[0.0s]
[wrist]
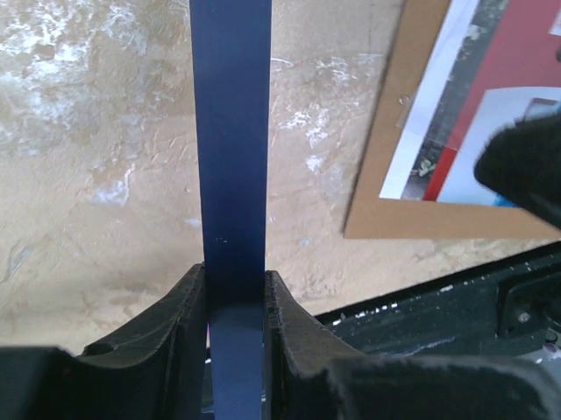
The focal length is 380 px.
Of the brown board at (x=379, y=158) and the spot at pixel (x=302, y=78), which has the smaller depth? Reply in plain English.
In this photo, of the brown board at (x=379, y=158) and the spot at pixel (x=302, y=78), the one closer to the camera is the spot at pixel (x=302, y=78).
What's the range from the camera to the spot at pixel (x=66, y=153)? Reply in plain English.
From the viewpoint of this photo, the spot at pixel (x=66, y=153) is 17.9 centimetres away.
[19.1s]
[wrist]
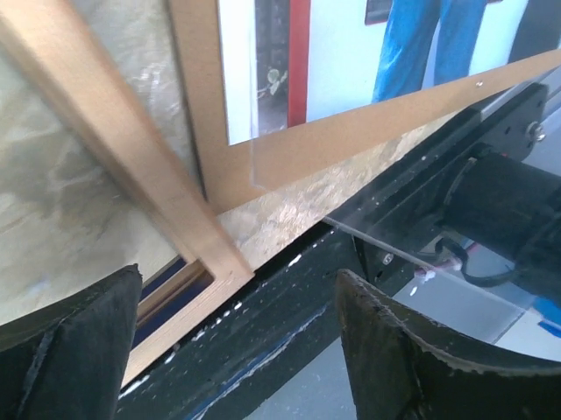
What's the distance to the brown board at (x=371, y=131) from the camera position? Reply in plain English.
The brown board at (x=371, y=131) sits 20.2 centimetres from the camera.
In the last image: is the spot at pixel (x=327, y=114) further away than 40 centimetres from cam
No.
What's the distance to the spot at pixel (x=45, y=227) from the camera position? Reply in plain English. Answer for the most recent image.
The image puts the spot at pixel (x=45, y=227) at a depth of 12.5 centimetres.
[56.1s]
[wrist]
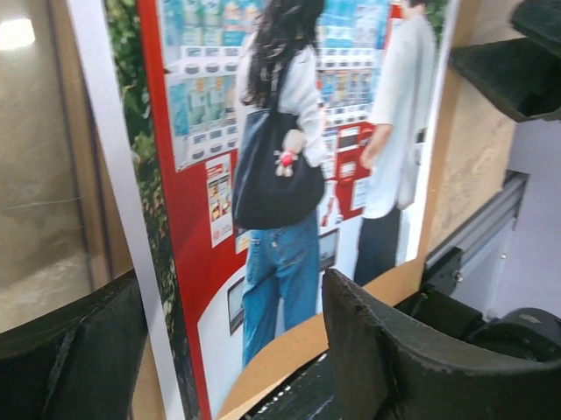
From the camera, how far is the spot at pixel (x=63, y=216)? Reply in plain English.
Along the camera's viewing axis, the spot at pixel (x=63, y=216) is 14.5 centimetres out.
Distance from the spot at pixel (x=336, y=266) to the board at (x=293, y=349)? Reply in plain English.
The board at (x=293, y=349) and the spot at pixel (x=336, y=266) sit about 7.2 centimetres from each other.
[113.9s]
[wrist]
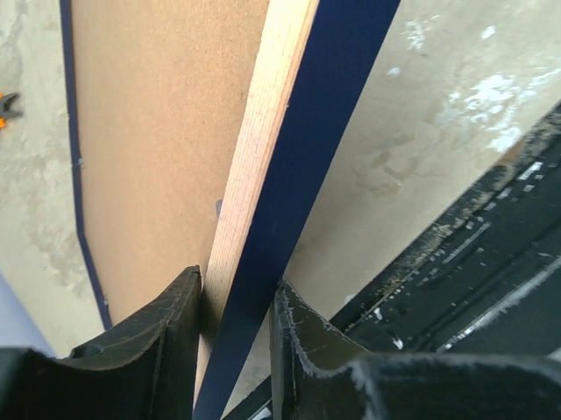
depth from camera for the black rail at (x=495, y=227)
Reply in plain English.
Looking through the camera, the black rail at (x=495, y=227) is about 30.5 centimetres away.
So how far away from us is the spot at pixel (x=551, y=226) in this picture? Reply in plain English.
Relative to the camera, the spot at pixel (x=551, y=226) sits at a depth of 29.0 centimetres.
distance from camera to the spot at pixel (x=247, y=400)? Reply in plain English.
The distance from the camera to the spot at pixel (x=247, y=400) is 41.2 centimetres.
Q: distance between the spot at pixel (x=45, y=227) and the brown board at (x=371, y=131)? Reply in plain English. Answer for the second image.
The distance from the spot at pixel (x=45, y=227) to the brown board at (x=371, y=131) is 15.8 centimetres.
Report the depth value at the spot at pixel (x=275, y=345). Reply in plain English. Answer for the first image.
From the look of it, the spot at pixel (x=275, y=345) is 8.3 centimetres from the camera.
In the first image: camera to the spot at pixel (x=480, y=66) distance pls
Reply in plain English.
From the lens, the spot at pixel (x=480, y=66) is about 19.8 centimetres away.
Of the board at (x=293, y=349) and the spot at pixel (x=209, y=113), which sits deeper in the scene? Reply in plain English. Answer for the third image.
Checking the board at (x=293, y=349) against the spot at pixel (x=209, y=113), the farther from the camera turns out to be the board at (x=293, y=349).
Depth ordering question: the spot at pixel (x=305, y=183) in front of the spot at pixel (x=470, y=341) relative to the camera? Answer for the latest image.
Yes.
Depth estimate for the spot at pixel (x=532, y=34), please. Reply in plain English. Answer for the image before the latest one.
Looking through the camera, the spot at pixel (x=532, y=34) is about 21.9 centimetres away.
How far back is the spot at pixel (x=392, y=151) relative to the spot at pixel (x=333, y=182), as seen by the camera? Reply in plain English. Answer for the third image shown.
Subtracting the depth of the spot at pixel (x=333, y=182) from that of the spot at pixel (x=392, y=151) gives 3.9 centimetres.
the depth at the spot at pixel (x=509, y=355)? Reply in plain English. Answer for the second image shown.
From the look of it, the spot at pixel (x=509, y=355) is 7.2 centimetres from the camera.
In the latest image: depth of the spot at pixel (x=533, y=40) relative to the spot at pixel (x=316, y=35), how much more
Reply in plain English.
Relative to the camera, the spot at pixel (x=533, y=40) is deeper than the spot at pixel (x=316, y=35) by 19.6 centimetres.
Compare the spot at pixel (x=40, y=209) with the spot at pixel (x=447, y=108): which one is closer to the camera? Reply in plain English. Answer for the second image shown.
Between the spot at pixel (x=40, y=209) and the spot at pixel (x=447, y=108), the lens is nearest to the spot at pixel (x=40, y=209).
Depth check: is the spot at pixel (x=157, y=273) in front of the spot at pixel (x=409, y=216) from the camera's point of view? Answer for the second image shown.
Yes.
